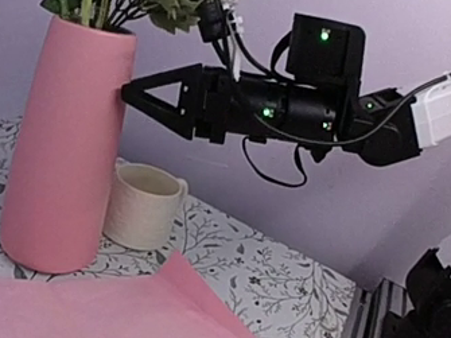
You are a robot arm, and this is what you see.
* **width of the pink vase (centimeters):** 10.0
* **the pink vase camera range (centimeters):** 45.8
